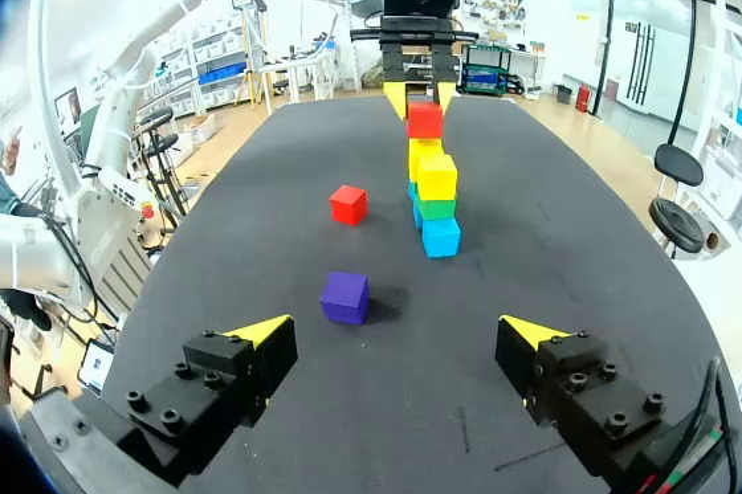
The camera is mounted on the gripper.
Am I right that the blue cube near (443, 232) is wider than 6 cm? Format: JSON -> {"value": false}
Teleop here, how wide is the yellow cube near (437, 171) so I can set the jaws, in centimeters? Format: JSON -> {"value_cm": 3.3}
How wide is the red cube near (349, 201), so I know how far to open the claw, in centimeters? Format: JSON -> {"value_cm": 3.9}
